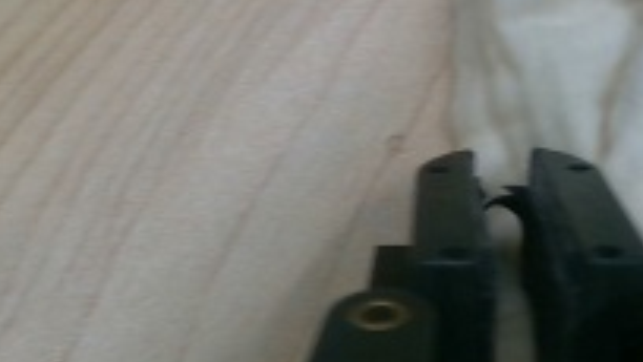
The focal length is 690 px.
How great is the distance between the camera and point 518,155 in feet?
0.33

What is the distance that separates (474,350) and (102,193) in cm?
7.0

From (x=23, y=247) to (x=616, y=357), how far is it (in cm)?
9.2

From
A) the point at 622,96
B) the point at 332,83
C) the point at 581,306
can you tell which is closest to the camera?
the point at 581,306

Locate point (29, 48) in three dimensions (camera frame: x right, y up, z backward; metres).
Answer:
(-0.048, 0.022, -0.129)

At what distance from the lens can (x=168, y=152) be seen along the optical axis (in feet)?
0.40

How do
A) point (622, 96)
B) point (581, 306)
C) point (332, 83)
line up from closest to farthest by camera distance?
point (581, 306), point (622, 96), point (332, 83)

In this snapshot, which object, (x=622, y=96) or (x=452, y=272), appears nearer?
(x=452, y=272)

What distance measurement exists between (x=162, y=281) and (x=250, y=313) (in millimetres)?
15

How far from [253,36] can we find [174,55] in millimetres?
14

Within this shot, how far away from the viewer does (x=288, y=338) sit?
0.11 m

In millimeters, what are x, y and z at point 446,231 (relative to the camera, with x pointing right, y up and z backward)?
(15, -6, -83)

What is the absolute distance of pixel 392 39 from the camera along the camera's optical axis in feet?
0.40

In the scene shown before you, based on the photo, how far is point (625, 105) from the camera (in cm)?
10.0

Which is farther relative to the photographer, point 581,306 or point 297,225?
point 297,225

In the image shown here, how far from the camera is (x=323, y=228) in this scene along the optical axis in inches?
4.46

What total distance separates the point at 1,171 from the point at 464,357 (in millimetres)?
84

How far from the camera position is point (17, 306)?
0.379 ft

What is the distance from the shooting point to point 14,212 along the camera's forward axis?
120mm

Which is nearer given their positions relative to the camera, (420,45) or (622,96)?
(622,96)

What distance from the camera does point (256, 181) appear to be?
0.384 ft

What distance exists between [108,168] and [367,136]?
4.2cm

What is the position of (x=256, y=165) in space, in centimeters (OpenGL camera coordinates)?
(-1.0, 0.2, -11.8)
